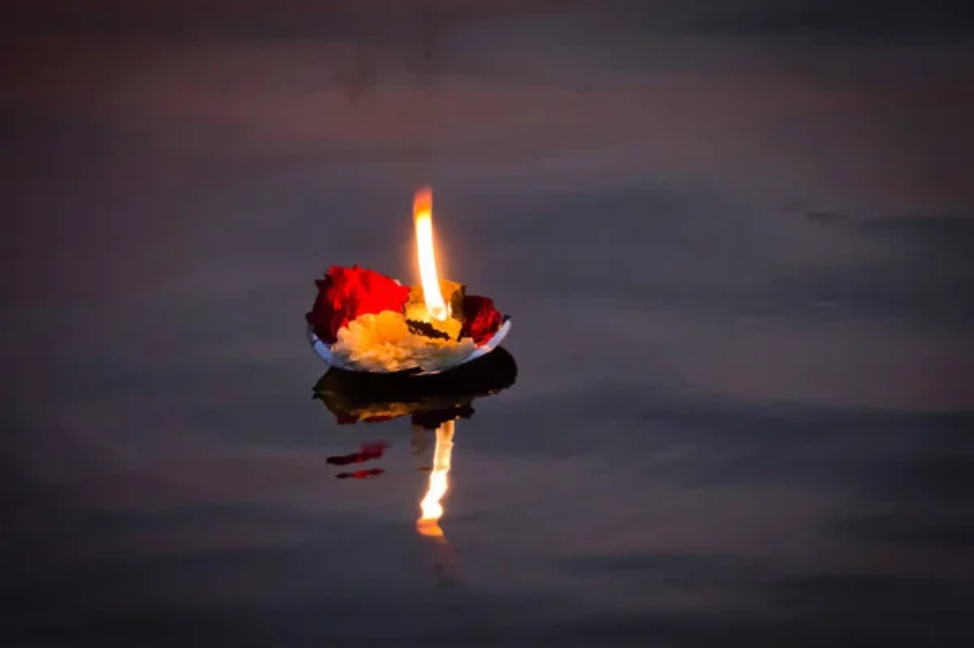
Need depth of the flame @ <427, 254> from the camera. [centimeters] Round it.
148
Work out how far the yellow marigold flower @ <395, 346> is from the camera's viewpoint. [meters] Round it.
1.45
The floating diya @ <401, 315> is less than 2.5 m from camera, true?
yep
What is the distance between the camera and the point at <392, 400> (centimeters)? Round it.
143
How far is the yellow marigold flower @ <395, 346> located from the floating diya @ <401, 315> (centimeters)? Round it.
4
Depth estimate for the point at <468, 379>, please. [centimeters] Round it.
146
